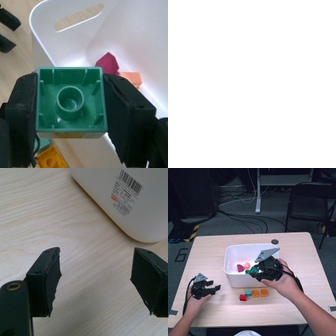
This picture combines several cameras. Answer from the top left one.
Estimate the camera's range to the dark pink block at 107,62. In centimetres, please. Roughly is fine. 34 centimetres.
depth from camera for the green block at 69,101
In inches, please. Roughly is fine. 4 inches.
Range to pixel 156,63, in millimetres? 344 millimetres.
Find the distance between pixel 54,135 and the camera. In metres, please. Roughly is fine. 0.09 metres.
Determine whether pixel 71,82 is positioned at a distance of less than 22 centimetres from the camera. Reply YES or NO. YES.
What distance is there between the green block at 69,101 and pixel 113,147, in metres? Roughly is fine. 0.08 metres.
